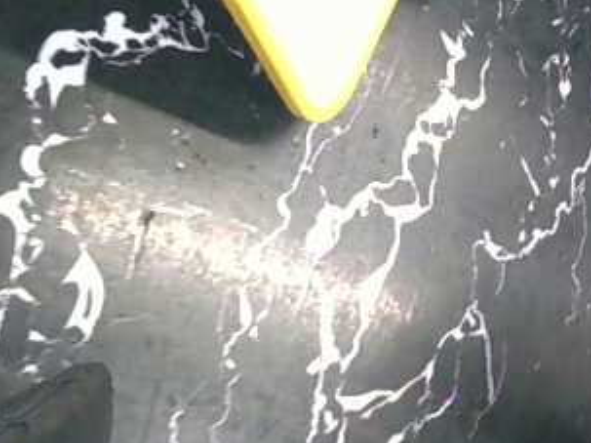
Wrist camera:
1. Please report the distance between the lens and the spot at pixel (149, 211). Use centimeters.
29.1 centimeters
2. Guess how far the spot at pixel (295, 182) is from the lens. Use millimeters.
311 millimeters
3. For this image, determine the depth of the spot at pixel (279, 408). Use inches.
11.8 inches
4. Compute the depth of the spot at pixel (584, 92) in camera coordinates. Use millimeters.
365 millimeters
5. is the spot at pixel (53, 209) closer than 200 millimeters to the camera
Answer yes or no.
no
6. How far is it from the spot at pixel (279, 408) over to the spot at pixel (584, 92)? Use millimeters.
192 millimeters
